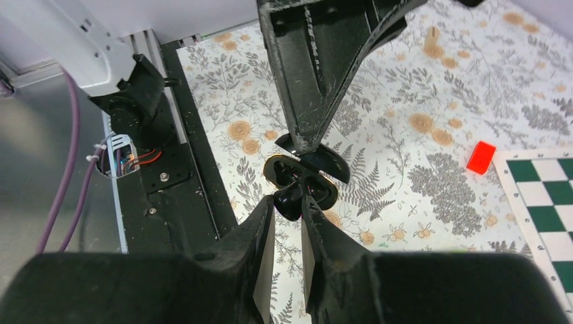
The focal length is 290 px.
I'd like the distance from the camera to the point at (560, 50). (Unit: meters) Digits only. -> 0.546
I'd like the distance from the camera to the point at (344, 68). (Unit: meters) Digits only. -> 0.167
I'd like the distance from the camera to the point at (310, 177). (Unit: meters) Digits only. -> 0.181
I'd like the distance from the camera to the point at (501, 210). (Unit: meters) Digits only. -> 0.404
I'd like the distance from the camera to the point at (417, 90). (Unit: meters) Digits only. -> 0.517
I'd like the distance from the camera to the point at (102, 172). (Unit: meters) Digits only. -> 0.471
